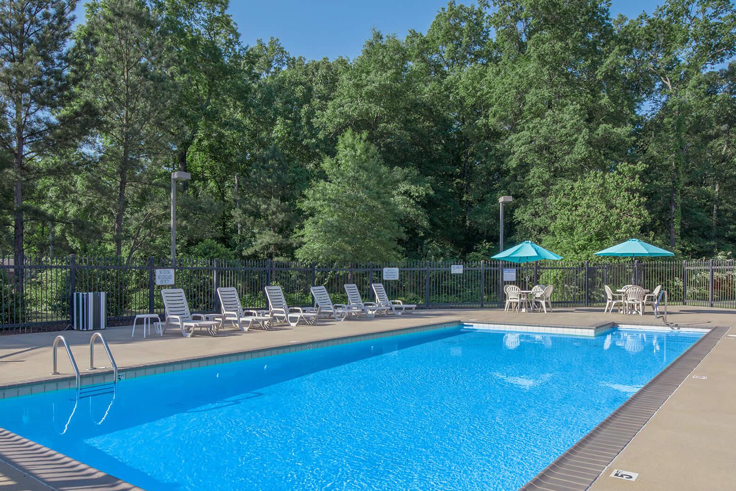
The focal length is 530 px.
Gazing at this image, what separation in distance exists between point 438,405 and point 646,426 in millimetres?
2486

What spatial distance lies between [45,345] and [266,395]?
16.6ft

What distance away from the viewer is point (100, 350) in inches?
355

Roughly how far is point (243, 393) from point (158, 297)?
990 centimetres

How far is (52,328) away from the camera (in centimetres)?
1186

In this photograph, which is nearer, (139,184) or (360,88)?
(139,184)

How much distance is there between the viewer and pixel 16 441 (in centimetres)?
413

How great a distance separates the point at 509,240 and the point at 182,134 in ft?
49.7

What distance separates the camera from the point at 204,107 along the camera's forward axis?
26.3 m

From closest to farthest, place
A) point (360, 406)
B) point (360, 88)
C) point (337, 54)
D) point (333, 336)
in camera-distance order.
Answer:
point (360, 406) < point (333, 336) < point (360, 88) < point (337, 54)

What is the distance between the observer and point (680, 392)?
18.6 feet

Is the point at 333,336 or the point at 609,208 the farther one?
the point at 609,208

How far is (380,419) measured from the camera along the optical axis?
589 cm

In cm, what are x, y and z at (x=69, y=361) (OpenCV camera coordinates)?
(-436, 171, 780)

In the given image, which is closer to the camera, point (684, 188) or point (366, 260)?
point (366, 260)

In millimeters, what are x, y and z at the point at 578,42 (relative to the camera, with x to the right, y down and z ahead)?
(10411, -9901, 26994)

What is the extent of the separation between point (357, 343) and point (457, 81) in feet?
69.6

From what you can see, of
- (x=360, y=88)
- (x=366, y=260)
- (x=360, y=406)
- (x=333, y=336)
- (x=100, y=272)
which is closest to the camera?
(x=360, y=406)

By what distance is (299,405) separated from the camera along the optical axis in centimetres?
645

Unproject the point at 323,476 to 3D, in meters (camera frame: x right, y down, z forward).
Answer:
(-0.36, 1.91, 4.27)

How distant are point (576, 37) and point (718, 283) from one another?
1355 centimetres

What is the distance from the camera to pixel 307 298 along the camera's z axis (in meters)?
18.1

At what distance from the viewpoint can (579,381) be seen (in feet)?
24.8
